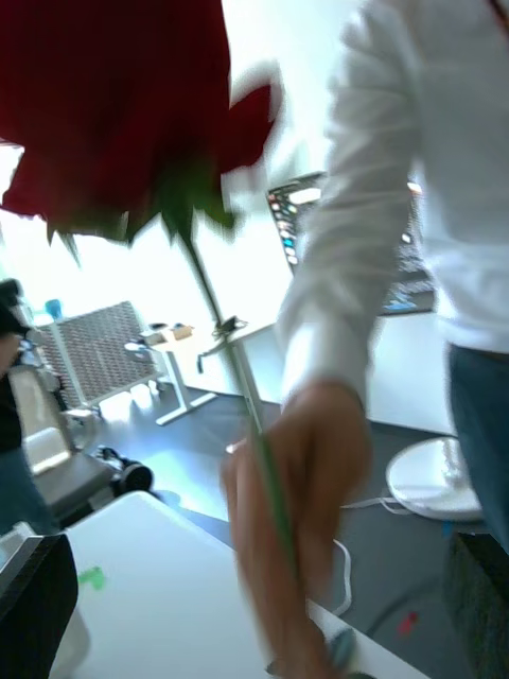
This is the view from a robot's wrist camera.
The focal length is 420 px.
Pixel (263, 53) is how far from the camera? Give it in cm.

210.3

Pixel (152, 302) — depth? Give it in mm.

4095

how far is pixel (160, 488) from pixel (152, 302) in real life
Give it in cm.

201.7

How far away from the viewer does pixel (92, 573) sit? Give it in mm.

743

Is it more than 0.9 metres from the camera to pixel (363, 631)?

yes

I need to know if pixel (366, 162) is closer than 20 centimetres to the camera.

no

